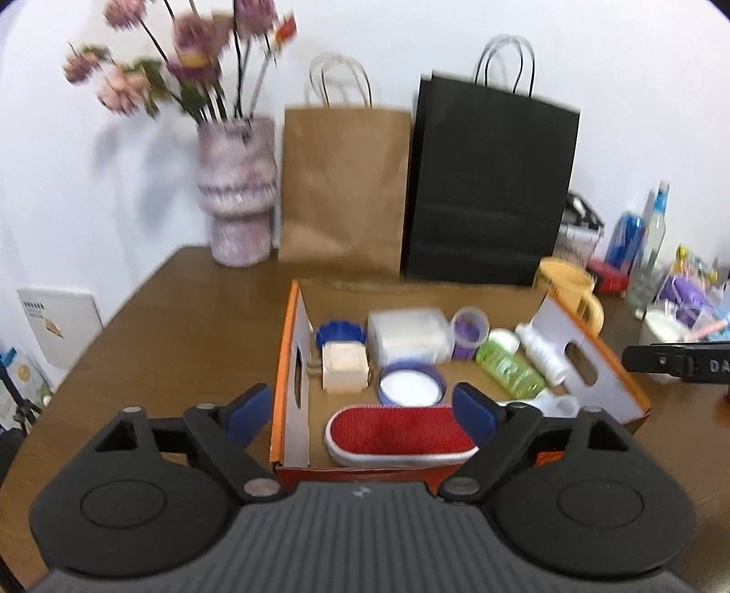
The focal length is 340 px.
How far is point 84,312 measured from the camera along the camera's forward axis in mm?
716

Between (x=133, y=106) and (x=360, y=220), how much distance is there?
389 mm

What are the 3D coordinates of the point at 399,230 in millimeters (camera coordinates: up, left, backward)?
(118, -58, -531)

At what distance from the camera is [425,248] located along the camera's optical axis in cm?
52.1

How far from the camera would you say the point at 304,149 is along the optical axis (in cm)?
50.2

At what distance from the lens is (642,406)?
0.746 feet

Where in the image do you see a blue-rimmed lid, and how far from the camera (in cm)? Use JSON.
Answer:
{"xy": [411, 386], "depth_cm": 33.1}

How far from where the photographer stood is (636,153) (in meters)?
0.503

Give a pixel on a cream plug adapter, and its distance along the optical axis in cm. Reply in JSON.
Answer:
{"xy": [345, 372], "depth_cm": 31.3}

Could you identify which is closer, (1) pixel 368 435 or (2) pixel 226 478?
(2) pixel 226 478

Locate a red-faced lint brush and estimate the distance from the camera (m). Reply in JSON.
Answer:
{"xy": [399, 434], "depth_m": 0.253}

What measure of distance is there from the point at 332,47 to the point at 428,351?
1.625 ft

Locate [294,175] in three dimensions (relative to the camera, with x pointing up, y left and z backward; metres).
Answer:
(0.211, 0.113, -0.524)

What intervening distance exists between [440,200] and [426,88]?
173 millimetres

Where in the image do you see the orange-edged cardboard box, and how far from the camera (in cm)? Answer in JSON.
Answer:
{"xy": [292, 365], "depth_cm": 27.3}

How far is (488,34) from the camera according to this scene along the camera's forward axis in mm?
417

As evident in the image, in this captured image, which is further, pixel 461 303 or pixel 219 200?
pixel 219 200

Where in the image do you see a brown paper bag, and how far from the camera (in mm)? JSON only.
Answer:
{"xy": [342, 183], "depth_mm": 512}

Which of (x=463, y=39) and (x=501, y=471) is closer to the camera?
(x=501, y=471)

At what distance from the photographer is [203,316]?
415 mm

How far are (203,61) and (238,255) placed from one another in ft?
1.035

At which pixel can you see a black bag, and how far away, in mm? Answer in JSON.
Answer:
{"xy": [488, 187], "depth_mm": 469}

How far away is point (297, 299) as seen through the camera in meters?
0.345
